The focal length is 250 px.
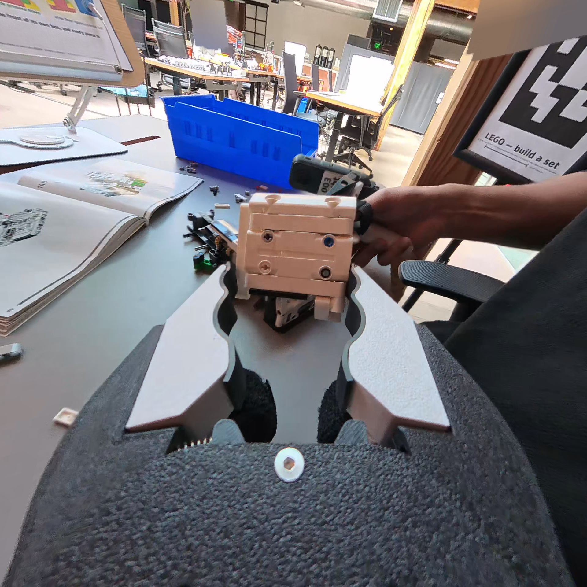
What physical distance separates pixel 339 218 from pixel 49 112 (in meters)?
4.310

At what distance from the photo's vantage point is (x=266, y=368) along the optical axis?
216mm

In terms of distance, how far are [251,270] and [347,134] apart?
3510 millimetres

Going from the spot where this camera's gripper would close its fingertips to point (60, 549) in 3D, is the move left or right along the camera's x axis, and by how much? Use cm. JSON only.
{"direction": "left", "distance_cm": 4.0}

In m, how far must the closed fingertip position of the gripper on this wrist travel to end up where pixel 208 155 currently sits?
0.491

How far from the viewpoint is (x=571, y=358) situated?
191 millimetres

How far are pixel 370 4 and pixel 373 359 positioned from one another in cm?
777.6

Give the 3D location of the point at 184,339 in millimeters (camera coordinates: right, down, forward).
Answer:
(-38, 16, 85)

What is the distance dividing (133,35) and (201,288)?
570.6 cm

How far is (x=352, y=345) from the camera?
83 millimetres

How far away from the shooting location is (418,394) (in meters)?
0.068

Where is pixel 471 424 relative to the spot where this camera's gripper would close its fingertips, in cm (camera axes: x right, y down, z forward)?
(4.4, 4.7, -9.2)

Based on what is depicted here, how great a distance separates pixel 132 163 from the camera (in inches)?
18.23

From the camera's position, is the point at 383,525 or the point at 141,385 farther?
the point at 141,385

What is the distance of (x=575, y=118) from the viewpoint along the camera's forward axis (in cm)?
44.7

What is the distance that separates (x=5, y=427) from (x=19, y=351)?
0.180 ft

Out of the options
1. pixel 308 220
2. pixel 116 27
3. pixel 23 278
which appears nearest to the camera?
pixel 308 220

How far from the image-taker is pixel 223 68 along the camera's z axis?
9.971 feet

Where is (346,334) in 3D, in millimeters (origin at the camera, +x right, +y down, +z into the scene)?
(57, 43, 263)

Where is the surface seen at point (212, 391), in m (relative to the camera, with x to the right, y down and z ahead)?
(-0.022, 0.027, 0.068)

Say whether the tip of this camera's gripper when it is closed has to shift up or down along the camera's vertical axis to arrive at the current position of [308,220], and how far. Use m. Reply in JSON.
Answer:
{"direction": "up", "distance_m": 0.023}

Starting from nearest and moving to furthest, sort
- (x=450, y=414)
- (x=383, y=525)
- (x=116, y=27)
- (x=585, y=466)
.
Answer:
(x=383, y=525) < (x=450, y=414) < (x=585, y=466) < (x=116, y=27)

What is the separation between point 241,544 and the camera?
0.040 metres

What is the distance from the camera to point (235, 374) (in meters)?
0.073

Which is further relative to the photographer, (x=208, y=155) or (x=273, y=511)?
(x=208, y=155)

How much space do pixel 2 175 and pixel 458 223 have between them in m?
0.628

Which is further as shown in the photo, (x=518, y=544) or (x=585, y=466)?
(x=585, y=466)
